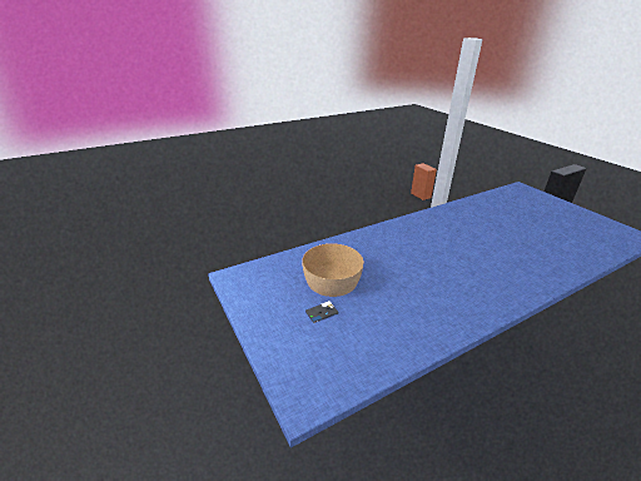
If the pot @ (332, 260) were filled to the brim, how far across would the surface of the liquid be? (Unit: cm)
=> 19 cm.
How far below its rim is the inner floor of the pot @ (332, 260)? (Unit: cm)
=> 8 cm.
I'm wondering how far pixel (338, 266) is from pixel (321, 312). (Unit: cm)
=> 24 cm.
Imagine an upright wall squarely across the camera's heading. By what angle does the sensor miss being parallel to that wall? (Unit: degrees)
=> 33 degrees.
